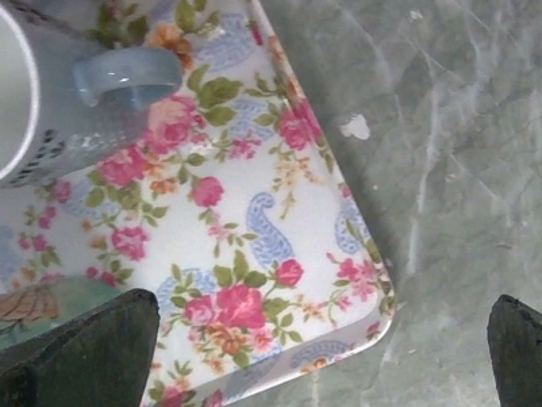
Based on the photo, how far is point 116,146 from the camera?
0.266 metres

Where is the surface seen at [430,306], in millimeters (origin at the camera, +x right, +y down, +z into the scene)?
(72, 47, 256)

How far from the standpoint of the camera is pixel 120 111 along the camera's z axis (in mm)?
250

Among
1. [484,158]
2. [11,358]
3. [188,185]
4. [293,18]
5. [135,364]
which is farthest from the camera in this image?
[188,185]

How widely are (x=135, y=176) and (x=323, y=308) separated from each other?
0.111m

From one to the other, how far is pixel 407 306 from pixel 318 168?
0.245 feet

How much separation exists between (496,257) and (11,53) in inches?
8.29

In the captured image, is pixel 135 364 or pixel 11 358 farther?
pixel 135 364

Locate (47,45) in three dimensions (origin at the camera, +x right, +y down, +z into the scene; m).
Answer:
(-0.074, -0.053, 0.208)

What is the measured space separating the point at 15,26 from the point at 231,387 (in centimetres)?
17.8

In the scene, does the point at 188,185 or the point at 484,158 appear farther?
the point at 188,185

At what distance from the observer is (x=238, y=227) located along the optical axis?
0.916 feet

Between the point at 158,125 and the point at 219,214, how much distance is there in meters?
0.051

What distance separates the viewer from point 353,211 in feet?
0.814

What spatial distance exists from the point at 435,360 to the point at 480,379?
0.85 inches

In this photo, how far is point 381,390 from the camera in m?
0.269

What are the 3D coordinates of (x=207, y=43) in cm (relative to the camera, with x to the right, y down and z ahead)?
(-2.8, -7.2, 27.3)

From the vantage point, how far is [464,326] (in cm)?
25.2

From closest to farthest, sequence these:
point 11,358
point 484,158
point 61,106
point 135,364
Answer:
point 11,358 → point 135,364 → point 61,106 → point 484,158

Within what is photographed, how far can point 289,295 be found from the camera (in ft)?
0.903

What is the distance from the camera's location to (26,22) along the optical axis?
0.670ft

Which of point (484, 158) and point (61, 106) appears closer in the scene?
point (61, 106)

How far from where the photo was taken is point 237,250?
28.1cm
